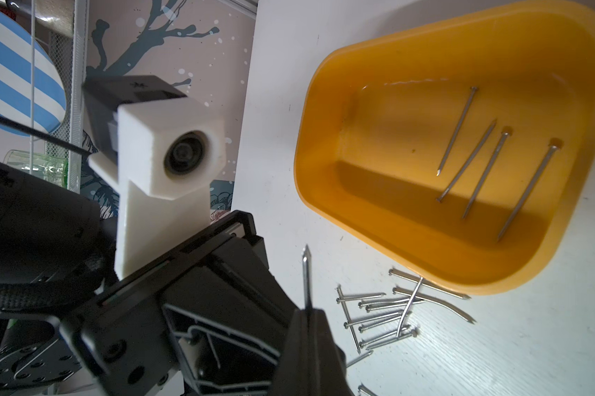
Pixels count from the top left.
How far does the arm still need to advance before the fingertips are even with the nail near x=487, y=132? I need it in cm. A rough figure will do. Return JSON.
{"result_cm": 13}
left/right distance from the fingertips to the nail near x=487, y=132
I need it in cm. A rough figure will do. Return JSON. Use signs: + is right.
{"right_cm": 14}
